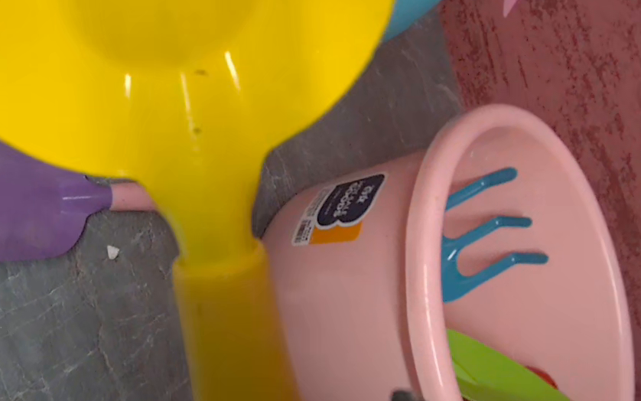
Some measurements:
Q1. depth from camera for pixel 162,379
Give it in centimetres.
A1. Close to 34.8 centimetres.

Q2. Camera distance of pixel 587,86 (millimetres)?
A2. The camera is 602 millimetres from pixel 587,86.

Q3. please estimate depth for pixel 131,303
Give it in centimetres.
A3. The depth is 33.7 centimetres.

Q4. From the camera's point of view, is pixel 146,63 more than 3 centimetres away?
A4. yes

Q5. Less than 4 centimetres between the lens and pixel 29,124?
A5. no

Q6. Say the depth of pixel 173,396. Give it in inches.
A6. Somewhere near 13.9 inches.

